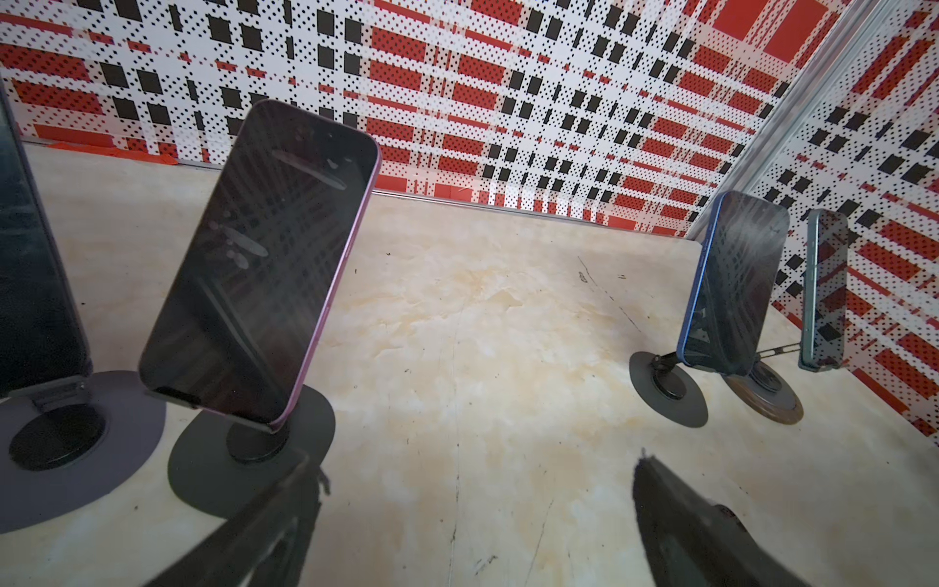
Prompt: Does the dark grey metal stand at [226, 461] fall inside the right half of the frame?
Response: no

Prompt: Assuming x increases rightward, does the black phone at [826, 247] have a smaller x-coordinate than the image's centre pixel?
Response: no

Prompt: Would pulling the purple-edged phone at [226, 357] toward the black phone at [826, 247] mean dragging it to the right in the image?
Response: yes

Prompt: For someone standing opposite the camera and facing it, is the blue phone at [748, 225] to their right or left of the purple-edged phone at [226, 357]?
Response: left

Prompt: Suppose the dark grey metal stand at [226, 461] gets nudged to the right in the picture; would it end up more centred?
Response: yes

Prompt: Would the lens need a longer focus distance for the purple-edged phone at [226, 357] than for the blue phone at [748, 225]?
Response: no

